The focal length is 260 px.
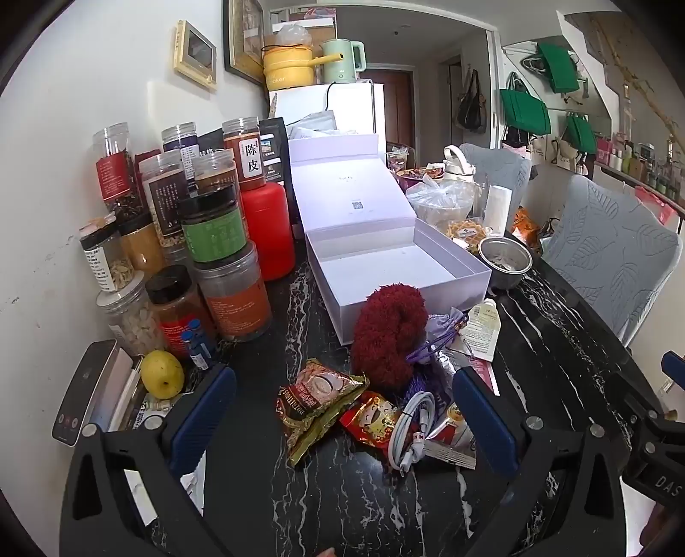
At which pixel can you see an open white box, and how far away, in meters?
(397, 274), 0.427 meters

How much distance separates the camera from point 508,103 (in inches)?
49.63

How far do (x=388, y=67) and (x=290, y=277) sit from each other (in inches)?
157.27

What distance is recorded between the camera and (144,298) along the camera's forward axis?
263 mm

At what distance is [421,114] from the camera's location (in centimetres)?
304.1

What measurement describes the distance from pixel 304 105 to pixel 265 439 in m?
1.187

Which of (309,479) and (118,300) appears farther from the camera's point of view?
(118,300)

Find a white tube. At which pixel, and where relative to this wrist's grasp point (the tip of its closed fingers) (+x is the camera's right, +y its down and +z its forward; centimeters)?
[481, 330], offset (16.9, 1.4, 15.1)

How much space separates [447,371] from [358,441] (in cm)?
9.7

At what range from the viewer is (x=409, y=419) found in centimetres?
17.8

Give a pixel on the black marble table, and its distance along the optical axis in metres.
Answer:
(556, 325), 0.294 metres

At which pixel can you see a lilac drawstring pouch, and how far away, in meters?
(443,327), 0.263 meters

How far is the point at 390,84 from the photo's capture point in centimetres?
296.9

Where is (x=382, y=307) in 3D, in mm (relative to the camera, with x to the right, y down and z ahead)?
(39, 16, 243)

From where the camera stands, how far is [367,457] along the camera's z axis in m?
0.195

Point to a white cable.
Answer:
[410,423]

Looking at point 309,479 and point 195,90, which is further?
point 195,90

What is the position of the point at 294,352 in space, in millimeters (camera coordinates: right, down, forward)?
(-55, 75, 305)

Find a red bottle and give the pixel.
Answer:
(269, 231)

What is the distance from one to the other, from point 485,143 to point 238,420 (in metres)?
2.400

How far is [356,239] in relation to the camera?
0.484 meters

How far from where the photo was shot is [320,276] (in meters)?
0.373

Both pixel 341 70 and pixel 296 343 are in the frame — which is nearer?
pixel 296 343
